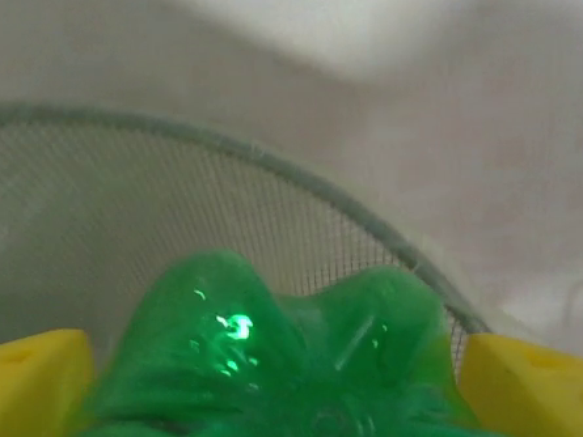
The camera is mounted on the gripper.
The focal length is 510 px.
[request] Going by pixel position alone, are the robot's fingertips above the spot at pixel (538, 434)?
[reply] Yes.
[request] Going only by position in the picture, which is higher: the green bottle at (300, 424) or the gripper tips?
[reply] The gripper tips are higher in the picture.
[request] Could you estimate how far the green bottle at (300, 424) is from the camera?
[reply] The camera is 7.2 centimetres from the green bottle at (300, 424).
